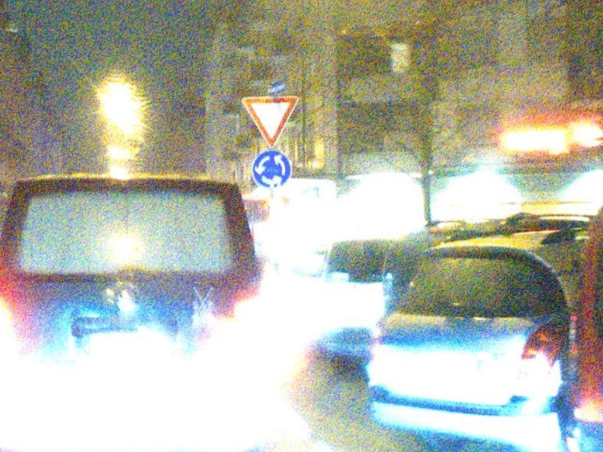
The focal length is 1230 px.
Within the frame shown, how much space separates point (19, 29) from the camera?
4035 cm

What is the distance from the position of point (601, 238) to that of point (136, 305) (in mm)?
2735

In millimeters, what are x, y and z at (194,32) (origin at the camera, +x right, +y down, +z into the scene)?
(-1610, -2757, 18386)

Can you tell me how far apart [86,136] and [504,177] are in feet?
126

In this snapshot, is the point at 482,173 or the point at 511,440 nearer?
the point at 511,440

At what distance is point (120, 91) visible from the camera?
286 inches

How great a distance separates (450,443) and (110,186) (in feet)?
9.22

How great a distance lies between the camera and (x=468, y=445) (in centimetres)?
891

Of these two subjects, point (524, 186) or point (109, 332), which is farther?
point (524, 186)

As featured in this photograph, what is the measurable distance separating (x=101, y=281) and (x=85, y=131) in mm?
889

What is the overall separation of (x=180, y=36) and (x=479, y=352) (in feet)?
36.4

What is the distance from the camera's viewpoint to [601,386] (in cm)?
610

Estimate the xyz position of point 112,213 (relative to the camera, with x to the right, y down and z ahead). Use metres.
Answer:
(-1.16, -0.07, 7.47)

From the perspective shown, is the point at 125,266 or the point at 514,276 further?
the point at 514,276

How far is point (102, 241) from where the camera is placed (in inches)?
296

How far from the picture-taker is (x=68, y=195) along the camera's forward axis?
744 cm

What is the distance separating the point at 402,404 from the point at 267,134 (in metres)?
10.5

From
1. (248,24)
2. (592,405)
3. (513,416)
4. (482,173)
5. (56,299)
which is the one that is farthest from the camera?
(482,173)

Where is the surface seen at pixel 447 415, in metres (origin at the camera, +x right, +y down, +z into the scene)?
(0.95, 1.19, 8.26)

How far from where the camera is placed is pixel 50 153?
24.1 ft

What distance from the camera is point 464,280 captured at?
832 cm

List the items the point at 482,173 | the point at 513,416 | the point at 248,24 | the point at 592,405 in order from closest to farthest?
the point at 592,405 < the point at 513,416 < the point at 248,24 < the point at 482,173

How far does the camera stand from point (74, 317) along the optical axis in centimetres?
730
